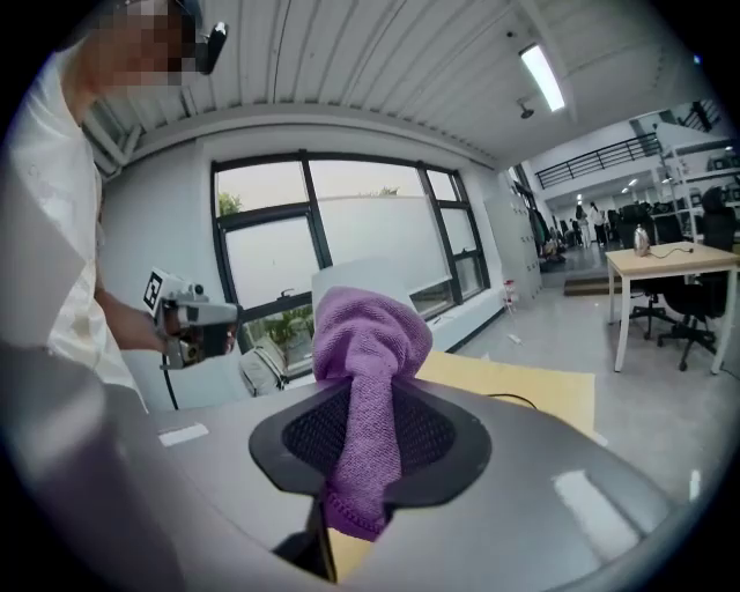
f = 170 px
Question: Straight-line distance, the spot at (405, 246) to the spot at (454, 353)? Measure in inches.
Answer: ~55 in.

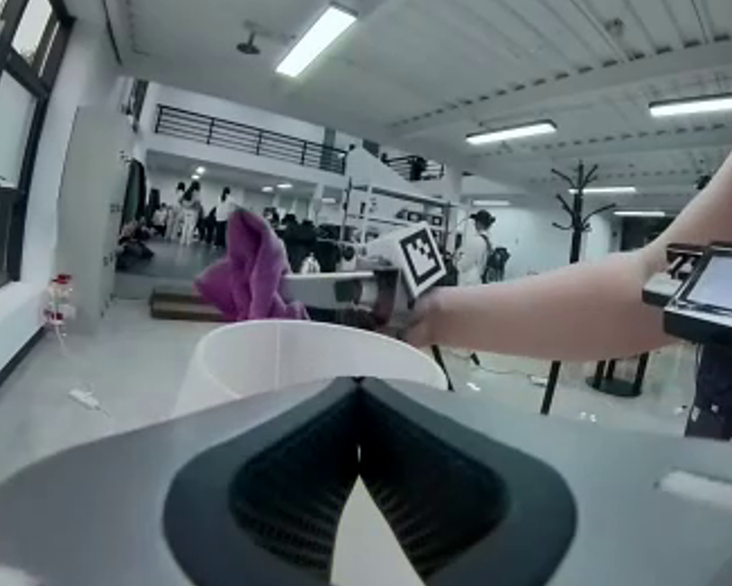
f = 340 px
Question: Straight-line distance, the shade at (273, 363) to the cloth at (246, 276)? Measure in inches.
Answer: ~3 in.

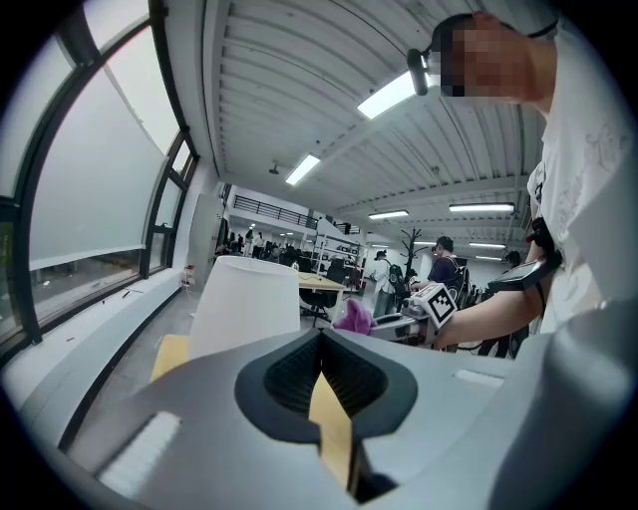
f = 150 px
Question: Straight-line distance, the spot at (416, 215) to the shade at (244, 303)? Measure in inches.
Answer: ~193 in.

